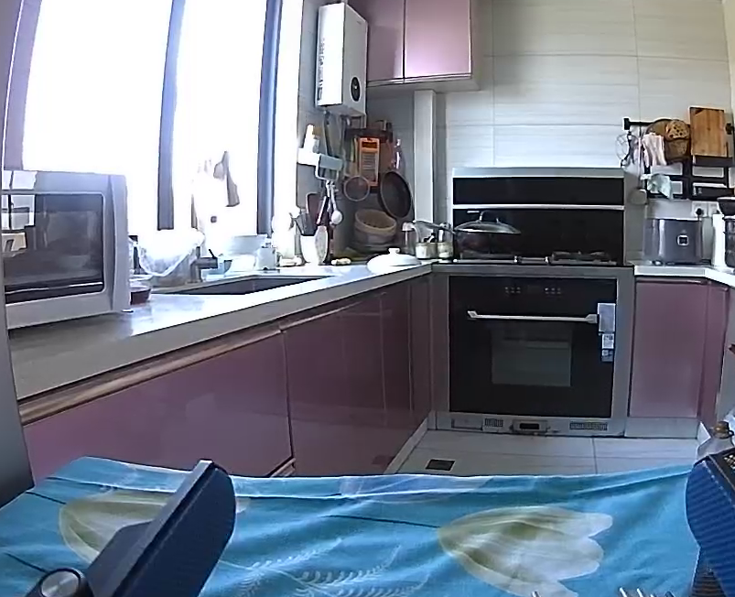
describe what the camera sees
A kitchen with glossy pinkish-purple cabinets, a microwave on the left counter, a black stove and oven unit at the back, and a blue patterned cloth with dark blue gripper parts in the foreground.
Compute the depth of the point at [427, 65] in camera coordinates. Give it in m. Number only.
2.75
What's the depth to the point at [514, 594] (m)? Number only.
0.32
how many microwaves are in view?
There is one microwave.
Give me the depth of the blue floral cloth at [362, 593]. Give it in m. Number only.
0.33
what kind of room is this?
It's a home kitchen.
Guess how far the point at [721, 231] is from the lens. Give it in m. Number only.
2.06
